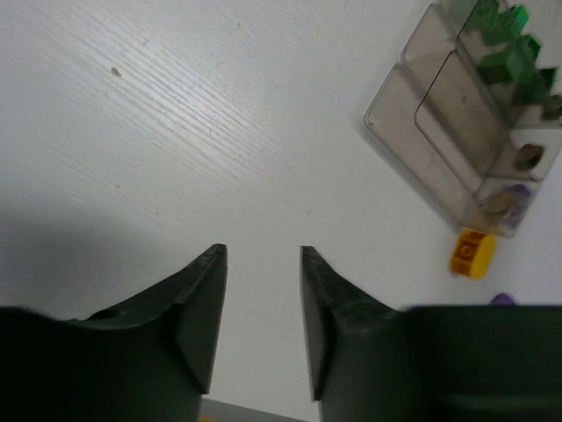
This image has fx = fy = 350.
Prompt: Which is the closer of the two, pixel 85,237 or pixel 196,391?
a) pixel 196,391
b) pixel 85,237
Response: a)

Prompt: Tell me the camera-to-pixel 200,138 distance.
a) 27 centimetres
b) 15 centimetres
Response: a)

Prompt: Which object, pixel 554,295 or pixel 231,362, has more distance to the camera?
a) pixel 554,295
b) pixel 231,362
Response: a)

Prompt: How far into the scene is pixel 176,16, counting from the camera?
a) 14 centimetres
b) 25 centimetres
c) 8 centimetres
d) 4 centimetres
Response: b)

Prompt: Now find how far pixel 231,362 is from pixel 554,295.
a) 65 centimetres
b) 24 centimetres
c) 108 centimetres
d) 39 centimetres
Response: a)

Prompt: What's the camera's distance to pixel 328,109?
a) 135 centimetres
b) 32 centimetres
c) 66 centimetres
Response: b)

